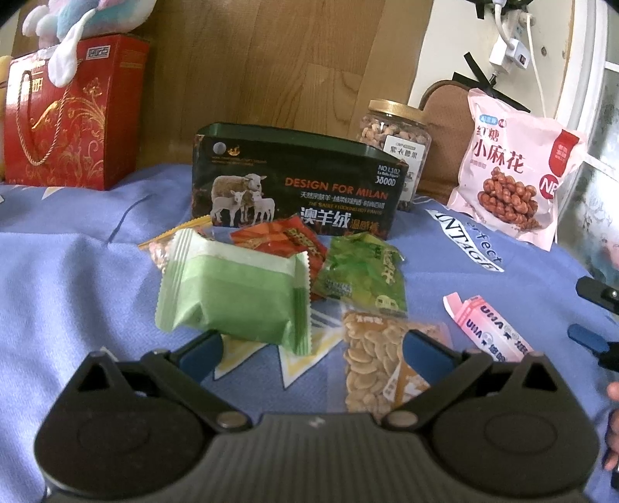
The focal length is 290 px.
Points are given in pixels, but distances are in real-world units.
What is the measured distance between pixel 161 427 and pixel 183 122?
43.3cm

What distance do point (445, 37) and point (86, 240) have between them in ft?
1.891

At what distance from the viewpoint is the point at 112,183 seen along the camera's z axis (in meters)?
0.287

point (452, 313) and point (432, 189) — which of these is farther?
point (432, 189)

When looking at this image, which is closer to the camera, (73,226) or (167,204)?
(73,226)

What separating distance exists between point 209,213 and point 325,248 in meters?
0.109

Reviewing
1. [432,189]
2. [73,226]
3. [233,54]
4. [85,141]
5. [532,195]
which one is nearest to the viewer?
[73,226]

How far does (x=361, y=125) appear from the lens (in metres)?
0.395

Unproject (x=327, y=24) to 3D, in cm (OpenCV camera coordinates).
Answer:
(1.6, -35.5, 31.5)

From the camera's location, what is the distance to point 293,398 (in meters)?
0.133

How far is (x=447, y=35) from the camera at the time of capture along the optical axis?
1.110 ft

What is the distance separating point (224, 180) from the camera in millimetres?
232

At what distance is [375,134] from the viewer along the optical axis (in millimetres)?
359

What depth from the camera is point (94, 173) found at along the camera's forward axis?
259 millimetres

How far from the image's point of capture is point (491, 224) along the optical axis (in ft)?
1.400

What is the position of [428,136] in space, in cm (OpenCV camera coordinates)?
(15.8, -18.3, 35.8)

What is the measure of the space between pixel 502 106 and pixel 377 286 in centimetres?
41.4

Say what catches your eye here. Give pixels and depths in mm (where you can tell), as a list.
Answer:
- dark tin box (298, 185): 247 mm
- green-and-white packet (236, 296): 137 mm
- plush toy (81, 19)
- big pink snack bag (514, 170): 368 mm
- red gift bag (69, 112)
- pink packet (489, 327): 182 mm
